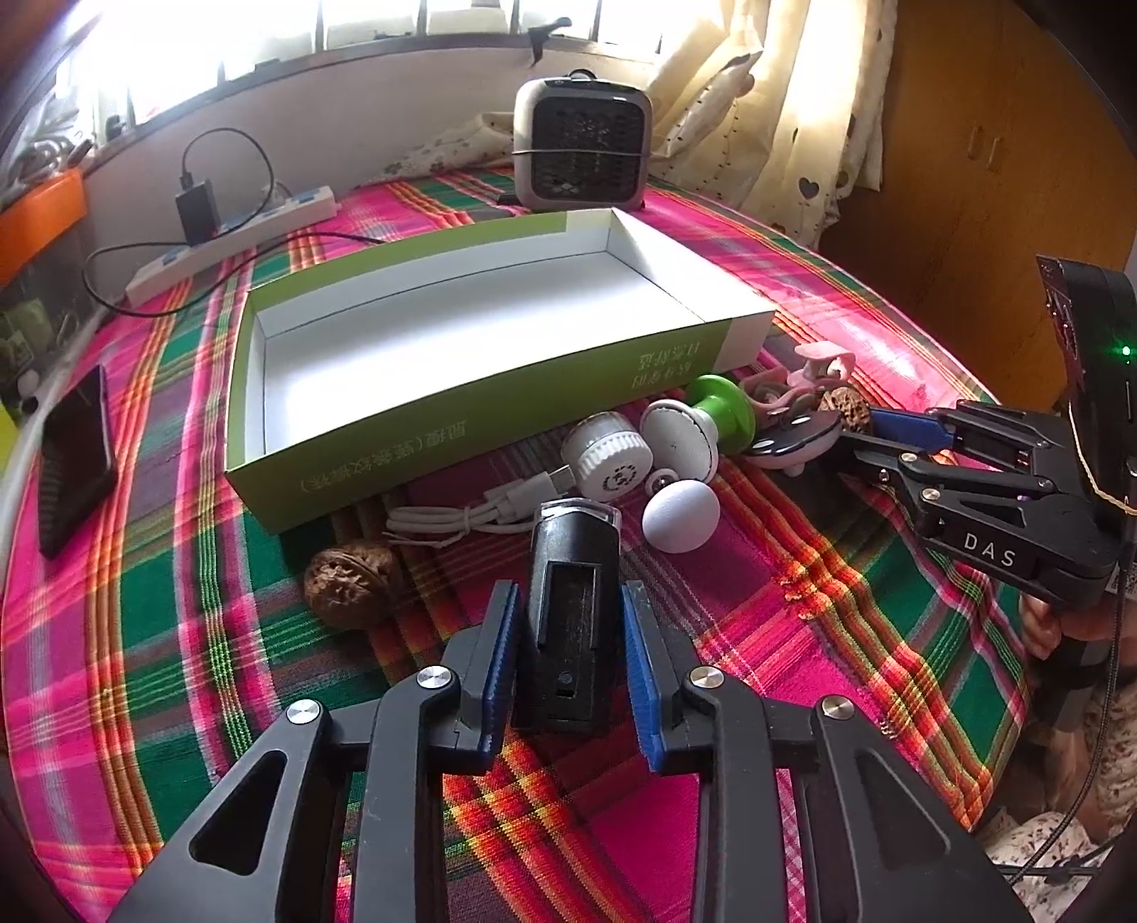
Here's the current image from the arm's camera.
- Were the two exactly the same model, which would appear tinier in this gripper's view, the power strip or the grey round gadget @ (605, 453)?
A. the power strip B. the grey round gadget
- A
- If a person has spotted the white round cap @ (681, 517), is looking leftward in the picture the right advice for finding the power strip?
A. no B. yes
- B
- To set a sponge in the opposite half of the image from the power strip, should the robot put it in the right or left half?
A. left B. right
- B
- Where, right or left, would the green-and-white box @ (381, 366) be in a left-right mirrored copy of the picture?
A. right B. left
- A
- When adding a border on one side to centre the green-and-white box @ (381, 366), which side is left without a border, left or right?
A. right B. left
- A
